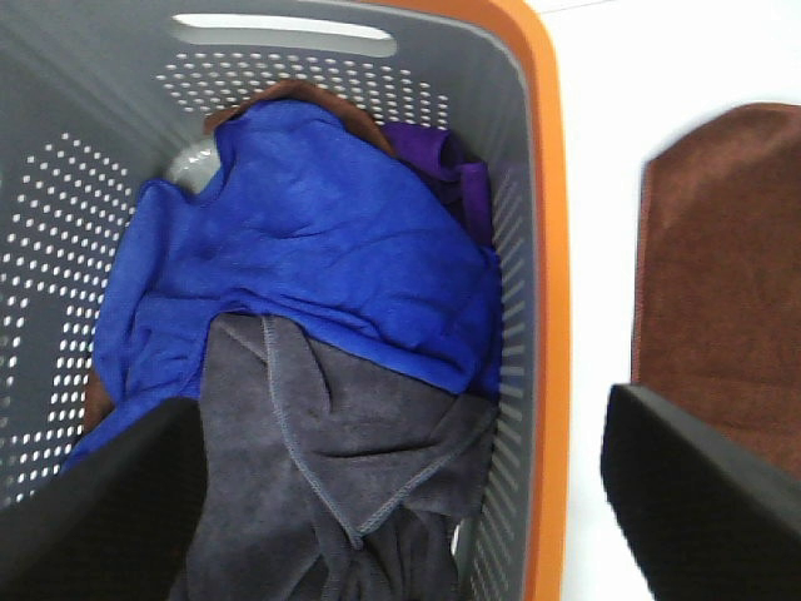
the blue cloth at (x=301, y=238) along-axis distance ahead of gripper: 26.8 centimetres
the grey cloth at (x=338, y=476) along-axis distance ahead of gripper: 19.4 centimetres
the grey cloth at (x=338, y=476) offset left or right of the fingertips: Left by 3.2 centimetres
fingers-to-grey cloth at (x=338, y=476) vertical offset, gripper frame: Down by 16.6 centimetres
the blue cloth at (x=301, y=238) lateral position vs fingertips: Left by 5.7 centimetres
